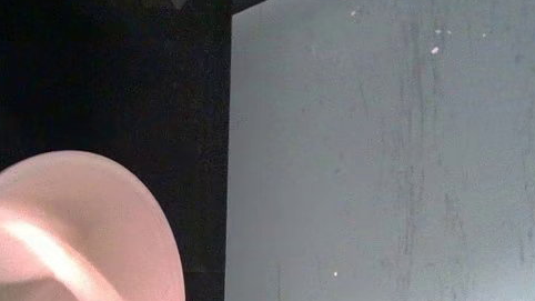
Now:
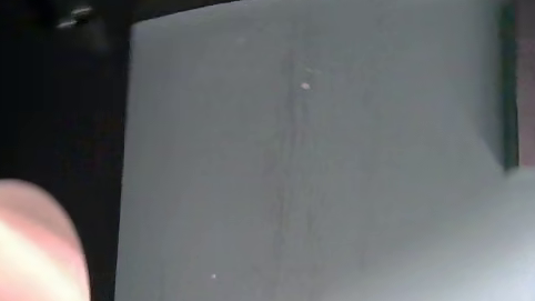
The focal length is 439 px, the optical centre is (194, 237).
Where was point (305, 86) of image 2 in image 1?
[435, 50]
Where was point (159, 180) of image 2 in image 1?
[269, 173]
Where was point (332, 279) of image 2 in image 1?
[480, 273]
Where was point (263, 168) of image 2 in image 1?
[387, 150]
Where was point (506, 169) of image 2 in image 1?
out of view
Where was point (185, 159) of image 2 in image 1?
[297, 148]
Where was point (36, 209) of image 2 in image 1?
[115, 186]
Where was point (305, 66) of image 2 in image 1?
[433, 27]
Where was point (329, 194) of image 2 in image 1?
[471, 173]
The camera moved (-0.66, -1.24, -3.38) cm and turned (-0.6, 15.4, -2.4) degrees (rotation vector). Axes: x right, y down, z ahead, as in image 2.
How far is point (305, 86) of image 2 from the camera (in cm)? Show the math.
Match in image 1: (435, 50)
Lens distortion: small
Corrected for the turn = (435, 50) rotated by (0.6, -15.4, 2.4) degrees = (306, 71)
Disparity in y = 71 − 86 = -15 px
Pixels from centre = 71 − 237 = -166 px
Depth = (focal length × move down − pixels from centre × move ahead) ÷ disparity = (439 × (-1.24) − (-166) × (-3.38)) ÷ (-15) = (-544.36 − 561.08) ÷ (-15) = -1105.44 ÷ (-15) = 73.7 cm
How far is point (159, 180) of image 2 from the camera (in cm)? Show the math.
Match in image 1: (269, 173)
Lens distortion: small
Corrected for the turn = (269, 173) rotated by (0.6, -15.4, 2.4) degrees = (153, 170)
Disparity in y = 170 − 180 = -10 px
Pixels from centre = 170 − 237 = -67 px
Depth = (focal length × move down − pixels from centre × move ahead) ÷ disparity = (439 × (-1.24) − (-67) × (-3.38)) ÷ (-10) = (-544.36 − 226.46) ÷ (-10) = -770.82 ÷ (-10) = 77.1 cm
